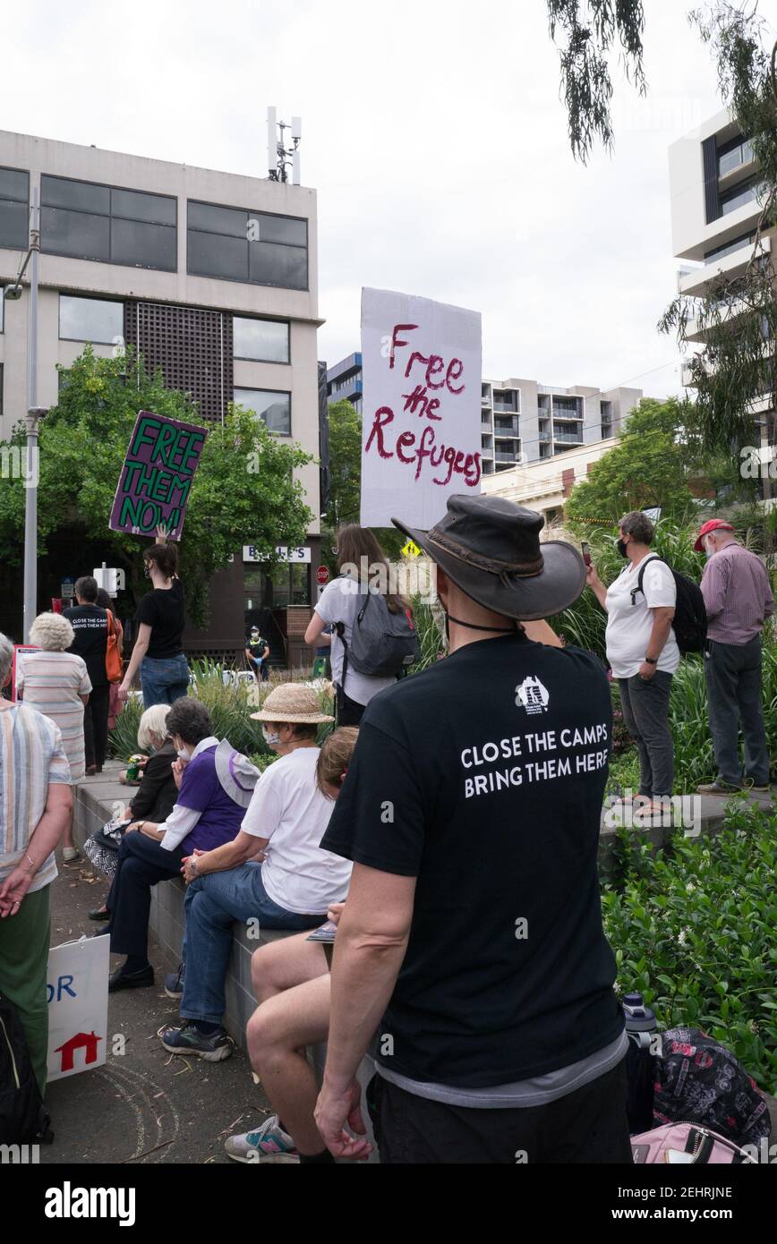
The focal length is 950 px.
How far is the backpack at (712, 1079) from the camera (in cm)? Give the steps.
Edge pixels: (661, 1033), (769, 1137)
Real size ≈ 37.8 cm
Size in pixels = √((769 - 661)² + (1137 - 1033)²) = 150 px
Depth = focal length · real size / size in pixels = 950 · 37.8 / 150 = 239.4 cm
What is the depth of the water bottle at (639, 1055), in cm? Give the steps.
Edge pixels: (638, 994), (645, 1131)
Real size ≈ 33.8 cm
Size in pixels = √((645 - 638)² + (1131 - 994)²) = 137 px
Depth = focal length · real size / size in pixels = 950 · 33.8 / 137 = 234.4 cm
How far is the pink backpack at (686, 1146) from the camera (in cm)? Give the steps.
Edge pixels: (630, 1149), (757, 1149)
Real size ≈ 28.3 cm
Size in pixels = 757 - 630 = 127 px
Depth = focal length · real size / size in pixels = 950 · 28.3 / 127 = 211.7 cm
